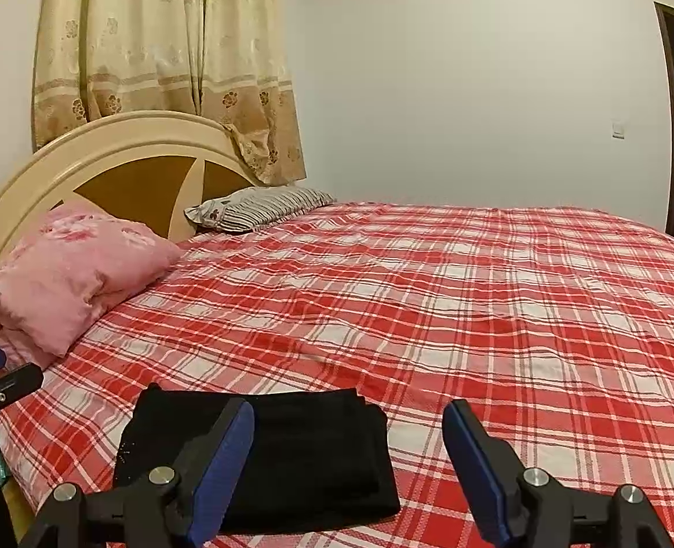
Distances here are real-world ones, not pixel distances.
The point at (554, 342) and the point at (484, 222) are 793 mm apart.
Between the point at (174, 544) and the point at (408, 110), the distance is 2423 mm.
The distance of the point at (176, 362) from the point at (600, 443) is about 603 mm.
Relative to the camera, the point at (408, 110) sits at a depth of 2134 mm.
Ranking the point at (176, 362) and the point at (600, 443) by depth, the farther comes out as the point at (176, 362).
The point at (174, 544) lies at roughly 51 mm from the camera.
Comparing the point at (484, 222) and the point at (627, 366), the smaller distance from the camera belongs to the point at (627, 366).
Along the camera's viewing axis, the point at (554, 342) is 459 mm out.
